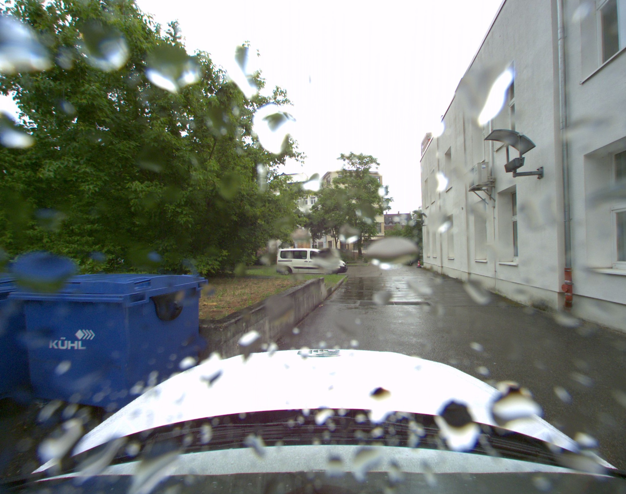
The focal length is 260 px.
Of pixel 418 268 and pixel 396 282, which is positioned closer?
pixel 396 282

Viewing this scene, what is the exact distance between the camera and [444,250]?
587 inches

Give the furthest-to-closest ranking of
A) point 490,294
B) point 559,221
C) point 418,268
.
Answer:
point 418,268, point 490,294, point 559,221

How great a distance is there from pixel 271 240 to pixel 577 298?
9289 millimetres

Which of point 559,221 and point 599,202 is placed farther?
point 559,221

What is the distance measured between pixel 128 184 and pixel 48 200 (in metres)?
2.37

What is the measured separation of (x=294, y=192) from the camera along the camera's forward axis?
772 cm

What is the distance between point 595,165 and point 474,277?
242 inches

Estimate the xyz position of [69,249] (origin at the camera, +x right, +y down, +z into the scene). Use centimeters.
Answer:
(-473, 5, 507)

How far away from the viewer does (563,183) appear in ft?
18.2

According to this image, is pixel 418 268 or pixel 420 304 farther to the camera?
pixel 418 268

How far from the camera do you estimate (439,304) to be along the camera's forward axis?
23.9ft

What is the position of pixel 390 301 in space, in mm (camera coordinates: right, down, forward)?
(2437, 1697, 8119)

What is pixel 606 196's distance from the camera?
16.7ft

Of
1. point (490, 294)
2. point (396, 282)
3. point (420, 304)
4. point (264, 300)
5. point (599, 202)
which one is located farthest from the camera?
point (396, 282)

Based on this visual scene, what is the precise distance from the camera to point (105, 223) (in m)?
6.30

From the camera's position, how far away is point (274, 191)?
899 centimetres

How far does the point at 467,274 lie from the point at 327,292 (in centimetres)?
643

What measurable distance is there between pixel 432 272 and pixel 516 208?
9.64m

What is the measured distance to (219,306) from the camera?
3.91m

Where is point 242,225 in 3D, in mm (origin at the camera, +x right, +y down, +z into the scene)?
(-2285, -698, 8479)

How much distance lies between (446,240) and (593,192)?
954 cm

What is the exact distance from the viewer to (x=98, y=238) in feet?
19.9
